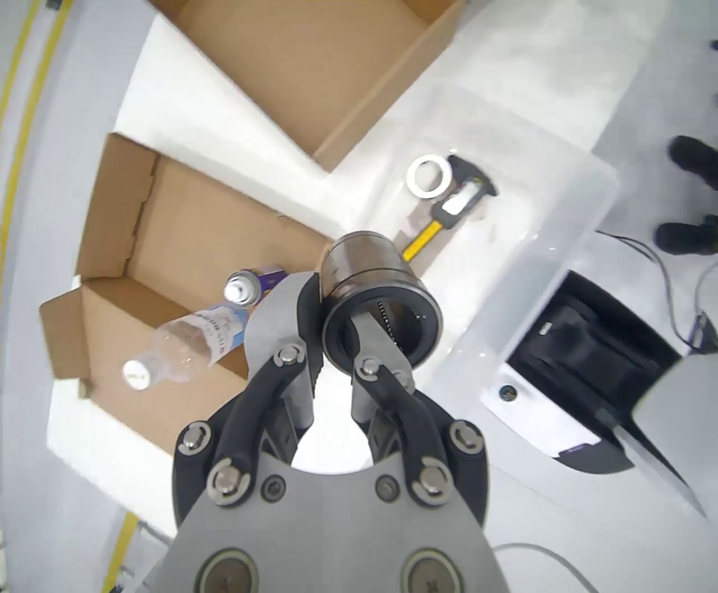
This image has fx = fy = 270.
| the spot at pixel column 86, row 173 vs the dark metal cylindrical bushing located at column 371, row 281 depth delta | 1.178 m |
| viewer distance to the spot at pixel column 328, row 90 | 0.327 m |
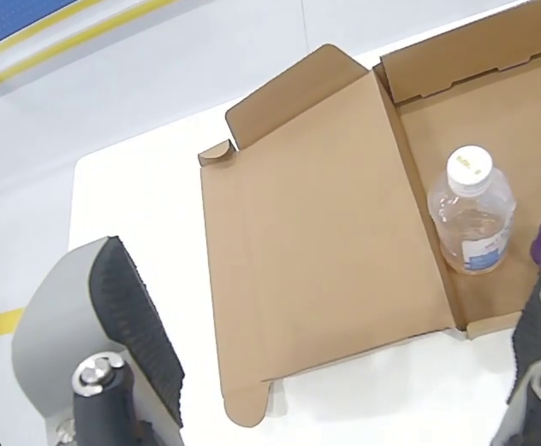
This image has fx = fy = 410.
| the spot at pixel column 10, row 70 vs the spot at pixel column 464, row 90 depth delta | 2.243 m |
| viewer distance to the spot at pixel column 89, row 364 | 0.092 m |
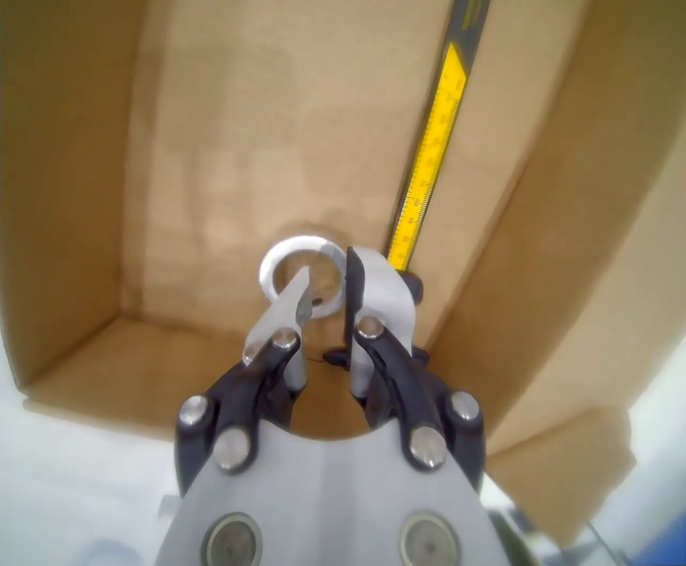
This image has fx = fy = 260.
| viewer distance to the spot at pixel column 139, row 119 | 0.115 m |
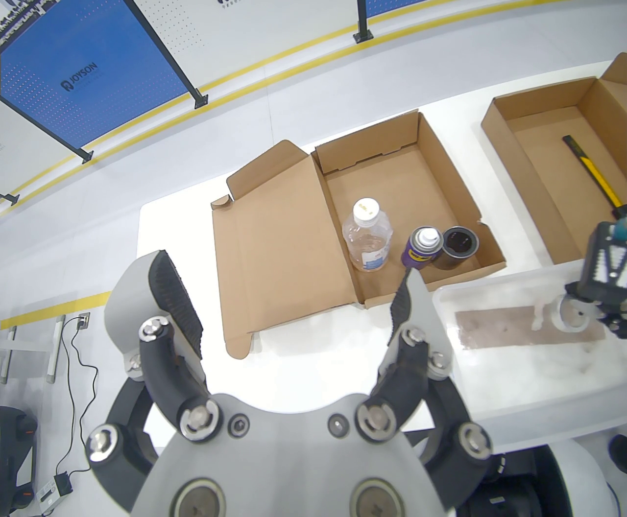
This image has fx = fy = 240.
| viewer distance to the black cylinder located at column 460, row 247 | 0.348 m |
